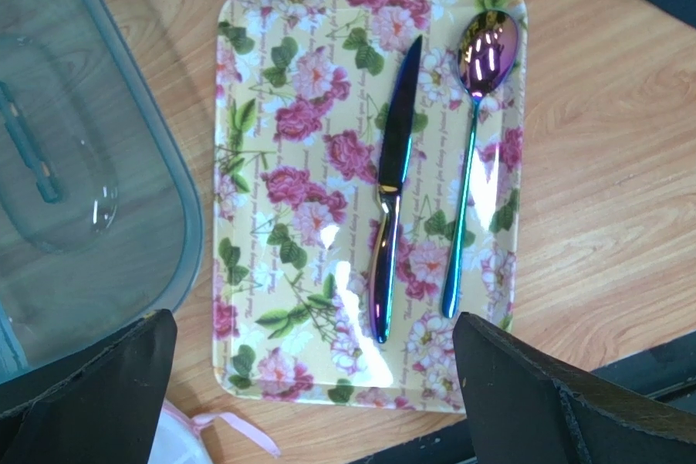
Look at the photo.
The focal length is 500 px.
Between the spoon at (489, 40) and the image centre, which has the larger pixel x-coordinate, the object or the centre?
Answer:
the object
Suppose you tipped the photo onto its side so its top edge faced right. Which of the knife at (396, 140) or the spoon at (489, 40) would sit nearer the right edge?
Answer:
the spoon
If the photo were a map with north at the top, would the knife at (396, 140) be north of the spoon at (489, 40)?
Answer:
no
